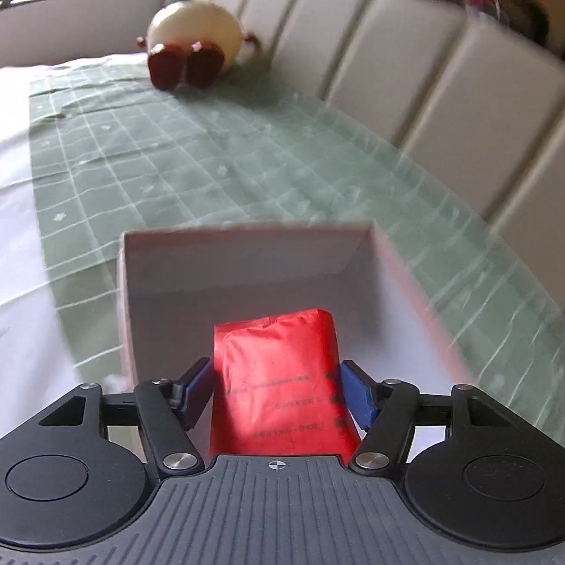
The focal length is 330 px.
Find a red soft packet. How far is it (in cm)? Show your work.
Position in the image: (282, 383)
Opposite edges: (215, 382), (341, 386)
Span in the image = √((341 - 215)² + (386 - 382)²) = 126 px
Physical span ≈ 5.3 cm
Depth = focal length × physical span / span in the image = 330 × 5.3 / 126 = 13.9 cm
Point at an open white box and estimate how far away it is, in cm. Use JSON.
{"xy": [248, 257], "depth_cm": 23.7}
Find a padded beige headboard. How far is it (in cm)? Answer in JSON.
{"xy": [470, 109], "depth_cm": 36.0}
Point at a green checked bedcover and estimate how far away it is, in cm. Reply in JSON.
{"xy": [197, 165], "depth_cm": 37.3}
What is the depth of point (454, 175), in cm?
41.8
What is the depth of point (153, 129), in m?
0.42
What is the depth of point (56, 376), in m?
0.17
